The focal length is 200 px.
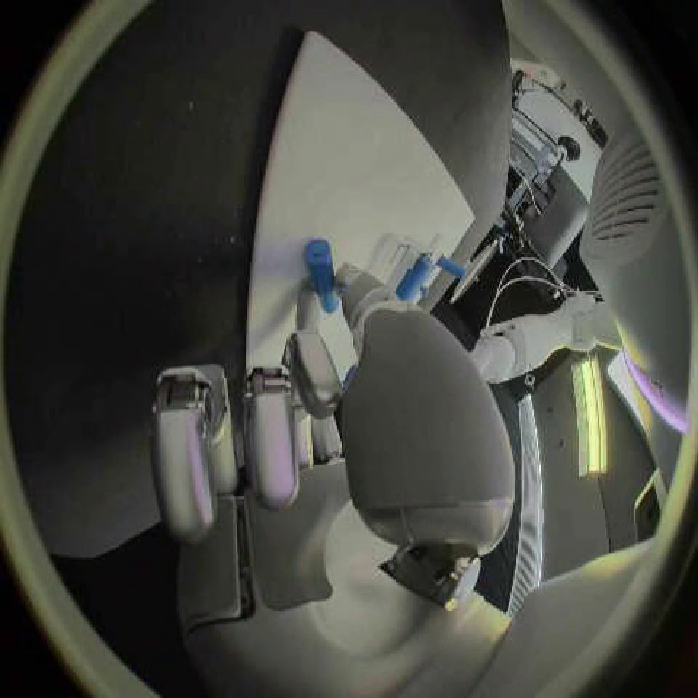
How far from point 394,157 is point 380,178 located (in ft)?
0.05

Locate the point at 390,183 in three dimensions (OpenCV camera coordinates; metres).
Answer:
(0.031, -0.089, 0.112)

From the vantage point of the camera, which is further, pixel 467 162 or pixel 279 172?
pixel 467 162

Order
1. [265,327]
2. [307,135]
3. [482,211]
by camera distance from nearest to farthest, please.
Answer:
[307,135]
[265,327]
[482,211]

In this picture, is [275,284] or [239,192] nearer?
[239,192]

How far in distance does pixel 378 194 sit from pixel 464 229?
0.28m

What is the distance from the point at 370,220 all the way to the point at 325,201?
44 millimetres

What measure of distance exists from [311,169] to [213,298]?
0.07m

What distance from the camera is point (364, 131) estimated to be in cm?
7.5

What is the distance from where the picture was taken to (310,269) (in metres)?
0.11

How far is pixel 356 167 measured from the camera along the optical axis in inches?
3.50

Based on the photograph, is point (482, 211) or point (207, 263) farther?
point (482, 211)

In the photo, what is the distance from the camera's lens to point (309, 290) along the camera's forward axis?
0.421ft

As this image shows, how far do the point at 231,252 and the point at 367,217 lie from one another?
3.45 inches

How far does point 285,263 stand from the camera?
0.10m

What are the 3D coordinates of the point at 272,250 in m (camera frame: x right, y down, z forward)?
(-0.037, -0.041, 0.093)

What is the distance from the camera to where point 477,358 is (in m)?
0.36

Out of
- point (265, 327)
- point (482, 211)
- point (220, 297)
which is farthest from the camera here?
point (482, 211)

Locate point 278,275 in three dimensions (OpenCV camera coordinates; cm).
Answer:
(-3.8, -3.4, 10.7)

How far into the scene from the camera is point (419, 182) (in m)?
0.13

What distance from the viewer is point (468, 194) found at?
0.20 m

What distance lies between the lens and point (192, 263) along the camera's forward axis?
0.07 meters

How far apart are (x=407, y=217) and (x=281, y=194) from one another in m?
0.12
